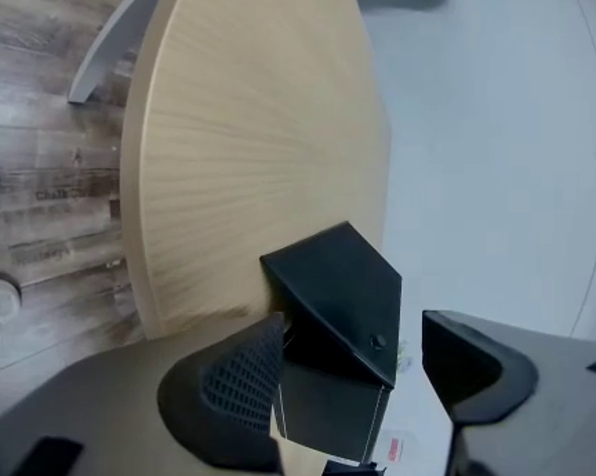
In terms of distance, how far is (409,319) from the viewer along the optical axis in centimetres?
101.4

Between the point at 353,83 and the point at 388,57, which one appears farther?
the point at 388,57

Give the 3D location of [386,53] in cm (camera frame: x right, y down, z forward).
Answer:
(40.1, -94.8, 74.5)

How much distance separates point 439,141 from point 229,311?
41.20 inches

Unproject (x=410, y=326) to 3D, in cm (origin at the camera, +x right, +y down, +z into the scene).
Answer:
(59.9, 51.9, 102.0)

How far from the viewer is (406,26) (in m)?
0.65

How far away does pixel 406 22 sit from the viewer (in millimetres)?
646

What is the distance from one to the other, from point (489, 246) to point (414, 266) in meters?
0.40

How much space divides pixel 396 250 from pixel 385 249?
57mm

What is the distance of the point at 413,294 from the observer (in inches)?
38.31

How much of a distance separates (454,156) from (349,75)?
0.84 metres

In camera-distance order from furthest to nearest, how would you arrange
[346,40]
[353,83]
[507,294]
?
[507,294]
[353,83]
[346,40]

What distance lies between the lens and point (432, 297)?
928 mm

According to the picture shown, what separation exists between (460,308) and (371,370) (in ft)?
3.68

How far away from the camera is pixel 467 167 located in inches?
28.02

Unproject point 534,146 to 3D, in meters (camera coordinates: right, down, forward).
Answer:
(1.092, -0.411, 0.512)

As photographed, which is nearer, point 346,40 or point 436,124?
point 346,40

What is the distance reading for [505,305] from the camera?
745mm

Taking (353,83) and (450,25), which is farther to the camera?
(450,25)

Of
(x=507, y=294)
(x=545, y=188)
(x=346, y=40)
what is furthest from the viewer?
(x=507, y=294)

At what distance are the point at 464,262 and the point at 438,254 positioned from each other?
14.7cm

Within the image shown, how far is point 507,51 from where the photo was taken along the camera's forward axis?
1.425 ft

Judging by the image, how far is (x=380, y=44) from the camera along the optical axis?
748 millimetres
